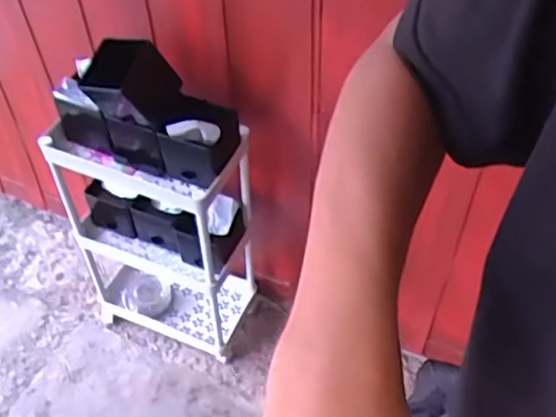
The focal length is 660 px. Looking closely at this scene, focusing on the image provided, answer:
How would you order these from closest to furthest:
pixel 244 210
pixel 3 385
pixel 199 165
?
1. pixel 199 165
2. pixel 244 210
3. pixel 3 385

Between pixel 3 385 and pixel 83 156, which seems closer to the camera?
pixel 83 156

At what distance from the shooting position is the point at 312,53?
1118 millimetres

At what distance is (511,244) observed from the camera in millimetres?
321

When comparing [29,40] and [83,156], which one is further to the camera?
[29,40]

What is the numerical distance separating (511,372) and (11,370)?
1.554m

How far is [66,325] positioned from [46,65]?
0.652 m

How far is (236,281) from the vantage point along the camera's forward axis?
166.3 cm

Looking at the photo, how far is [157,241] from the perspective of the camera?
145.2cm

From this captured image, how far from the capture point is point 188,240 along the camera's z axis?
1398 mm

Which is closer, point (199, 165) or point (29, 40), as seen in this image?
point (199, 165)

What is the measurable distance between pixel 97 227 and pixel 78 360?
0.385 m

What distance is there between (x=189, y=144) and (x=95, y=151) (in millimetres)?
216

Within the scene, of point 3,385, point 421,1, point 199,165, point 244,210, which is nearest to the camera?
point 421,1

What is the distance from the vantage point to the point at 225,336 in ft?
5.328

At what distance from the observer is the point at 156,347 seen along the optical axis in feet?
5.402

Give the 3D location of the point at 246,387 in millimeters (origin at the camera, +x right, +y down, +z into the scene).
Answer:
(-77, 432, 1588)

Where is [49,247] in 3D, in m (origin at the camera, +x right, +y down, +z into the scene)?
(-0.649, 0.112, 1.886)

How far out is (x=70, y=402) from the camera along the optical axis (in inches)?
61.15

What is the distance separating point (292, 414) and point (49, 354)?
153.6 cm

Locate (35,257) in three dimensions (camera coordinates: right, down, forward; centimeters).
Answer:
(-68.2, 13.7, 186.3)

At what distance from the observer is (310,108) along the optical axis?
4.133 feet

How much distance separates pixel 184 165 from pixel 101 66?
0.833ft
